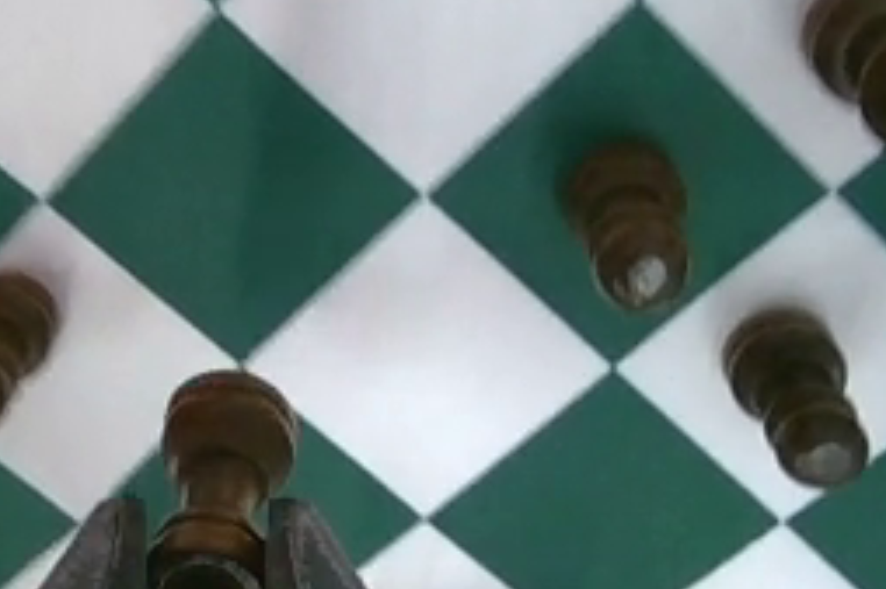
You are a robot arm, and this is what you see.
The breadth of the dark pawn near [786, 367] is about 1 centimetre.
